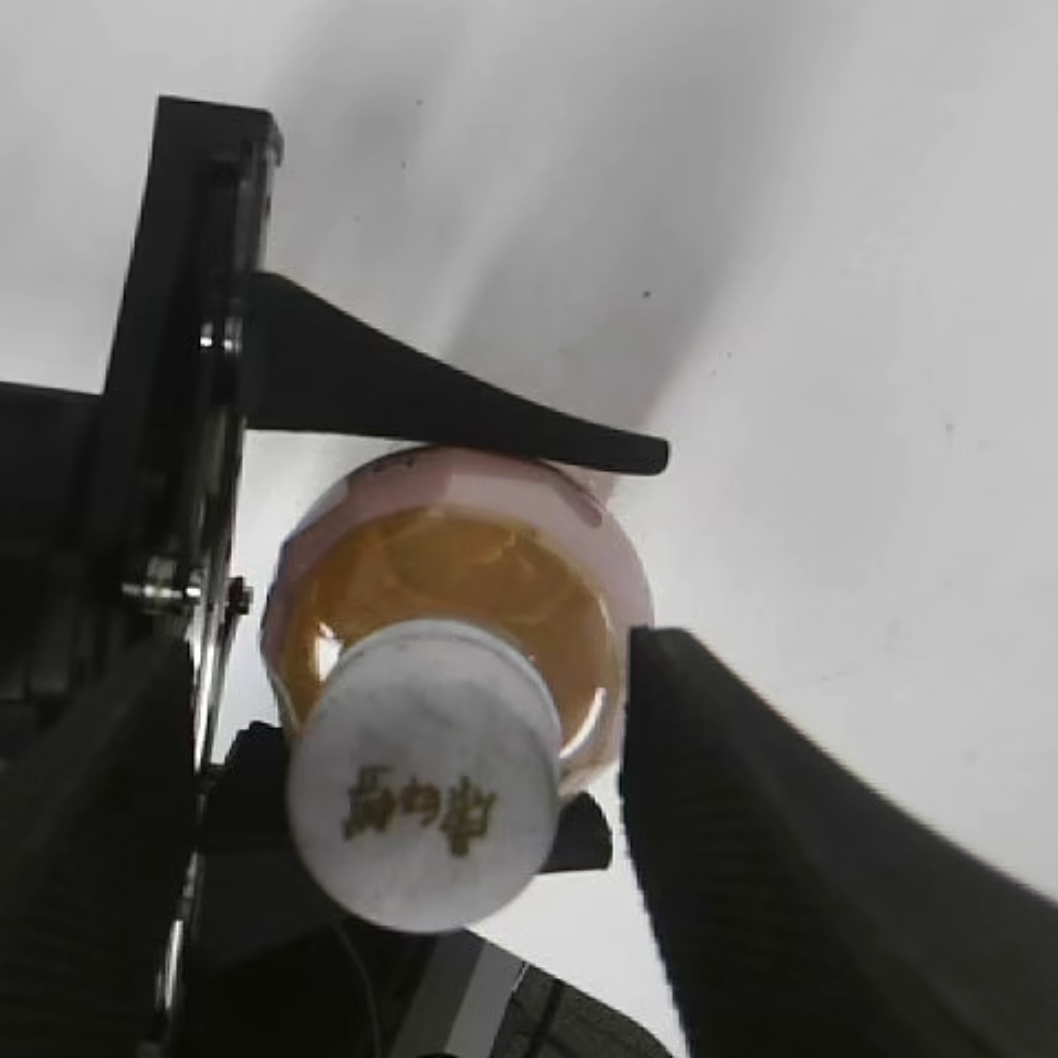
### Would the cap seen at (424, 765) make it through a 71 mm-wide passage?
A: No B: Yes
B: Yes

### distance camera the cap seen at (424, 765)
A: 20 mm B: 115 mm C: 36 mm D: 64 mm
B: 115 mm

